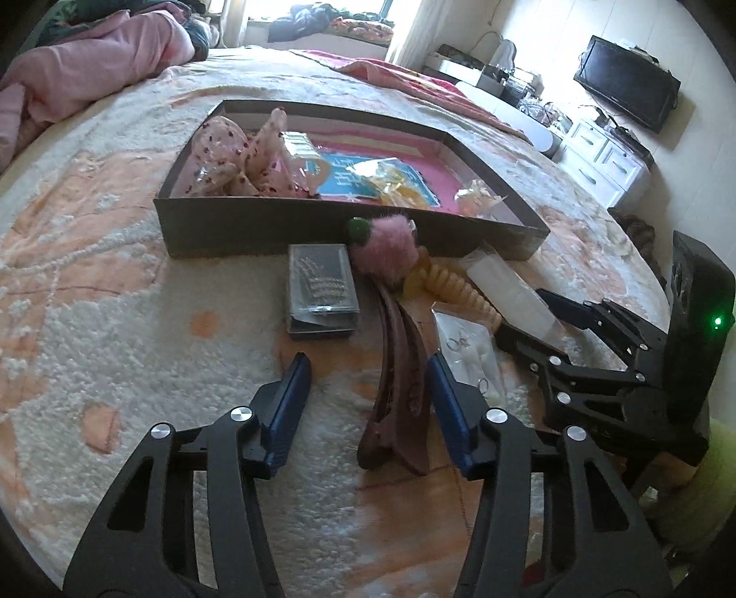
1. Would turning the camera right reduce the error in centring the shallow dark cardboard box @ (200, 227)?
no
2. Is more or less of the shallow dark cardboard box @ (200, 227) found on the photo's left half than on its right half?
more
